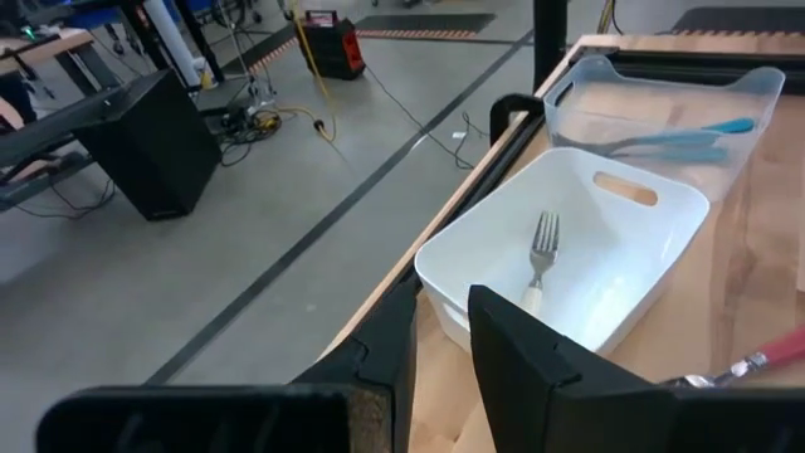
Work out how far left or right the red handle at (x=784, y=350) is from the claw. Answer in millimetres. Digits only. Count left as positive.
-250
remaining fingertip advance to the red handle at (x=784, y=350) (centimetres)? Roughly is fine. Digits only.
14
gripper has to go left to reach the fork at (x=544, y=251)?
no
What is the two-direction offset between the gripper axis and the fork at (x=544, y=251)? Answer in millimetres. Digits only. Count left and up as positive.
(-119, -94)
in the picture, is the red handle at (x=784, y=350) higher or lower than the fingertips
lower
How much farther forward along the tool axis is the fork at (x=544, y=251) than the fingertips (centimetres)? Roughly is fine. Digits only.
26
